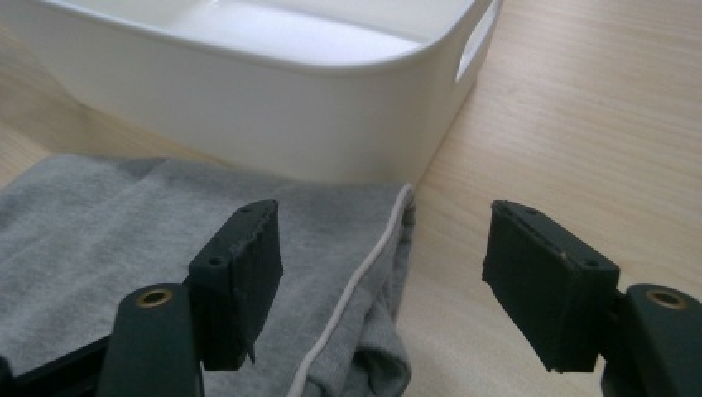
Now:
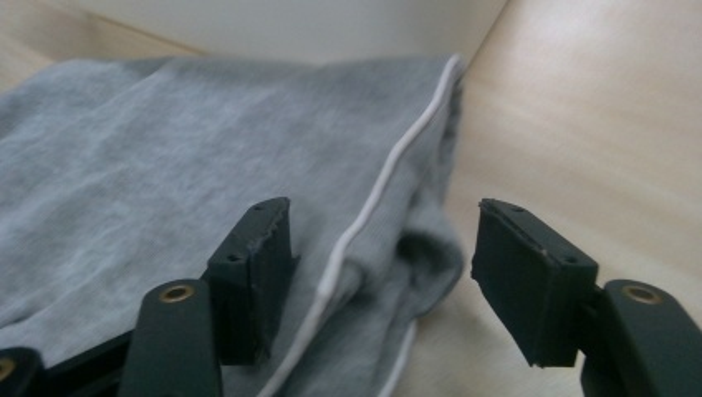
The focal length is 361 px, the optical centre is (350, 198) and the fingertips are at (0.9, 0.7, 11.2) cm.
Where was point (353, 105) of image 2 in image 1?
[322, 226]
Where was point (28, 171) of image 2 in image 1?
[22, 275]
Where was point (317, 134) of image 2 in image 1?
[292, 251]
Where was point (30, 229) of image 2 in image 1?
[24, 339]
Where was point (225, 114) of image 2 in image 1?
[211, 223]
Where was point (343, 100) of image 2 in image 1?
[314, 221]
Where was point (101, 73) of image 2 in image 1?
[96, 174]
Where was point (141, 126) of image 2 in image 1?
[132, 230]
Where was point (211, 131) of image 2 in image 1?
[197, 238]
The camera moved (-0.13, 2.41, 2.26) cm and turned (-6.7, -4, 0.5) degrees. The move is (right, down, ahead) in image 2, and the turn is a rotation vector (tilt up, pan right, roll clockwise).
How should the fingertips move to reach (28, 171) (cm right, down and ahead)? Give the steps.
Same point in image 1: (22, 275)
Lens distortion: small
Corrected for the turn = (22, 275) rotated by (6.7, 4, -0.5) degrees = (71, 231)
Disparity in y = 231 - 171 = 60 px
Pixels from centre = 231 - 198 = 33 px
Depth = (focal length · move down - pixels from centre · move ahead) / disparity = (361 · 2.41 - 33 · 2.26) / 60 = (870.01 - 74.58) / 60 = 795.43 / 60 = 13.3 cm
Right of the camera = (x - centre x) · depth / focal length = (28 - 350) · 13.3 / 361 = -11.9 cm
Down from the camera = (y - centre y) · depth / focal length = (171 - 198) · 13.3 / 361 = -1.0 cm
From the fingertips = (right, down, depth) - fingertips = (-11.9, -1.0, 13.3) - (0.9, 0.7, 11.2) = (-12.8, -1.7, 2.1) cm
Between the fingers? no
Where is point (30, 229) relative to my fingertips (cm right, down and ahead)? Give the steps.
Same point in image 1: (24, 339)
Lens distortion: small
Corrected for the turn = (24, 339) rotated by (6.7, 4, -0.5) degrees = (79, 288)
Disparity in y = 288 - 229 = 59 px
Pixels from centre = 288 - 198 = 90 px
Depth = (focal length · move down - pixels from centre · move ahead) / disparity = (361 · 2.41 - 90 · 2.26) / 59 = (870.01 - 203.4) / 59 = 666.61 / 59 = 11.3 cm
Right of the camera = (x - centre x) · depth / focal length = (30 - 350) · 11.3 / 361 = -10.0 cm
Down from the camera = (y - centre y) · depth / focal length = (229 - 198) · 11.3 / 361 = 1.0 cm
From the fingertips = (right, down, depth) - fingertips = (-10.0, 1.0, 11.3) - (0.9, 0.7, 11.2) = (-10.9, 0.3, 0.1) cm
Between the fingers? no
